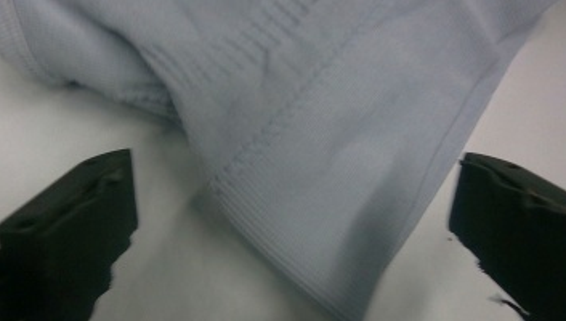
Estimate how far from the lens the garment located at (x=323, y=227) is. 10.3 cm
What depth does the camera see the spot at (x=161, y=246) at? 10.9 cm
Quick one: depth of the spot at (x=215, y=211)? 11.7 cm
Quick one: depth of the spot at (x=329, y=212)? 10.5 cm
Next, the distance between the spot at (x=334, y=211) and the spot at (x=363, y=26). 6.5 cm
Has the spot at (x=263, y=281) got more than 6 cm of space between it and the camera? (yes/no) yes
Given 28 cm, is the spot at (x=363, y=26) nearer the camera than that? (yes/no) yes
